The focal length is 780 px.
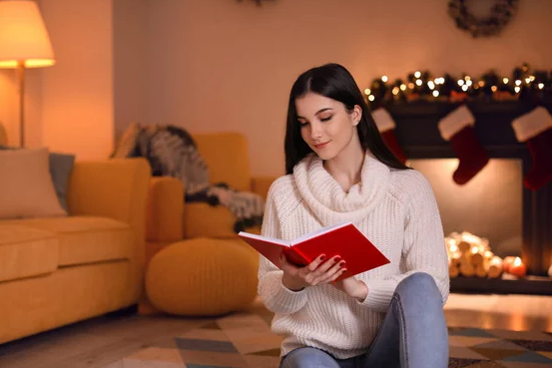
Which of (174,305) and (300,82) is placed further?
(174,305)

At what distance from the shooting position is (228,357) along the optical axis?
2591mm

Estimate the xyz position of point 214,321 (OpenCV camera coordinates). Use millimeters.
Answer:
(-260, 579, 3290)

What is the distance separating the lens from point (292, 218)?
5.67ft

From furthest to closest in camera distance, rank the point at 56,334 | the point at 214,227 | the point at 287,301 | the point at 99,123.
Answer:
the point at 99,123
the point at 214,227
the point at 56,334
the point at 287,301

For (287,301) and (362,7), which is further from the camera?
(362,7)

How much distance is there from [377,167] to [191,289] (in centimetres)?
173

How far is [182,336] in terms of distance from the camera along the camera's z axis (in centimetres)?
295

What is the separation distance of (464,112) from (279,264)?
10.1 ft

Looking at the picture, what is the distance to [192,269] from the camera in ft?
10.7

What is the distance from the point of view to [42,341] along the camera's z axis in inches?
116

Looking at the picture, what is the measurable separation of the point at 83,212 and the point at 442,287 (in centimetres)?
230

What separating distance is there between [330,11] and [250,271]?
2.28 meters

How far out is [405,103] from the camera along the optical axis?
4.47 m

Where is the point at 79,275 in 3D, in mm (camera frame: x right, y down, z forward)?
(-767, 358, 3048)

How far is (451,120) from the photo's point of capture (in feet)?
14.3

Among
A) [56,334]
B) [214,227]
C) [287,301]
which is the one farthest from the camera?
[214,227]

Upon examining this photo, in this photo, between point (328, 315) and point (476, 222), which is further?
point (476, 222)

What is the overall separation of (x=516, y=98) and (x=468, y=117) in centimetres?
27

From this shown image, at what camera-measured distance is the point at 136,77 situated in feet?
16.9

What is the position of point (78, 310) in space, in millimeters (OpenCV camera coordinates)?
(-770, 494, 3046)

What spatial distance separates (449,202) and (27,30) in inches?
99.7

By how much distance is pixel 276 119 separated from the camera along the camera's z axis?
16.9 ft
